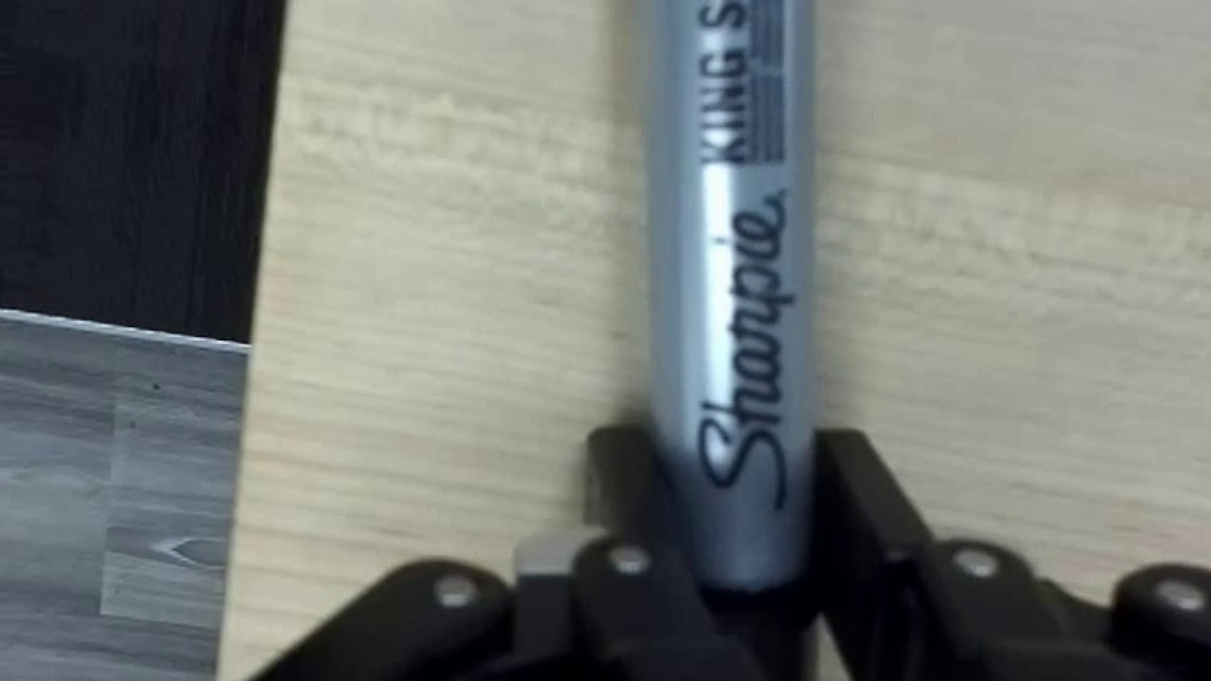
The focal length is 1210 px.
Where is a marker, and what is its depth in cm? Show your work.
Pixel: (732, 167)
Edges: (648, 213), (812, 213)
Size in pixels = 812 - 648 = 164 px
Physical size ~ 1.9 cm
Distance from the camera = focal length * physical size / size in pixels = 1210 * 1.9 / 164 = 14.0 cm
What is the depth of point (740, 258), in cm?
14.3
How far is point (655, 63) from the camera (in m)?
0.142
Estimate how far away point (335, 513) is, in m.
0.174
